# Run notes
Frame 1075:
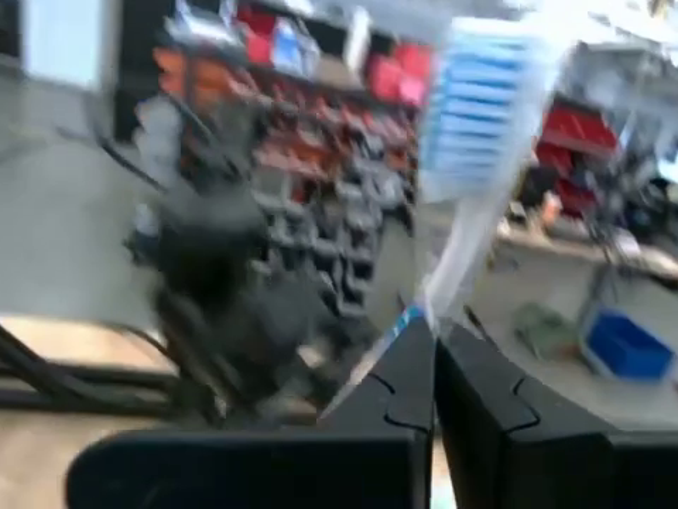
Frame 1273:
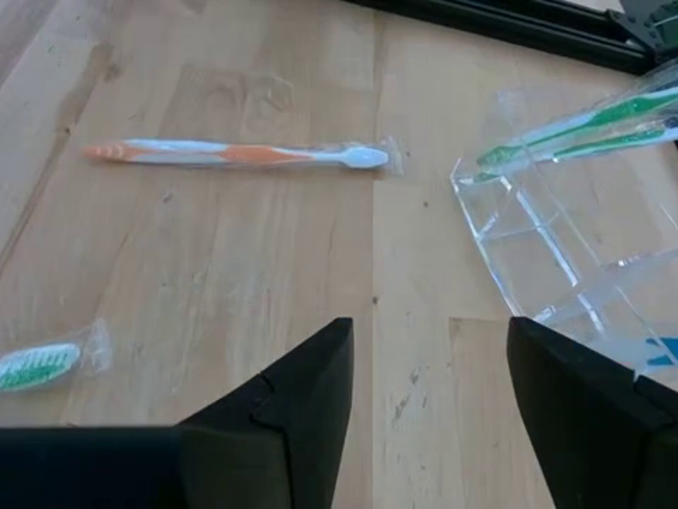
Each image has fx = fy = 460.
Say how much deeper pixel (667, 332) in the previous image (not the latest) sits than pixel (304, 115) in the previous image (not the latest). 1.28 meters
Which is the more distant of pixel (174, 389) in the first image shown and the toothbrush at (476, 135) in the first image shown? pixel (174, 389) in the first image shown
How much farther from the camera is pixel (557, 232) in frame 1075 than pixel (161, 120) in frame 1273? 2.06 meters
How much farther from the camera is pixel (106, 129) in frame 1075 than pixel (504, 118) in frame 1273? 4.02 meters
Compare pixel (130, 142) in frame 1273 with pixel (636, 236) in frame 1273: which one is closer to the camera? pixel (130, 142) in frame 1273
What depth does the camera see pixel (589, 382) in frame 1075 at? 2.50 meters
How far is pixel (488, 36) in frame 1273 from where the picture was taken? 0.44 meters
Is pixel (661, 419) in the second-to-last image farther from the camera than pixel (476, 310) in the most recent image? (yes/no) yes
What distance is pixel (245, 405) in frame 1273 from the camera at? 0.06 meters
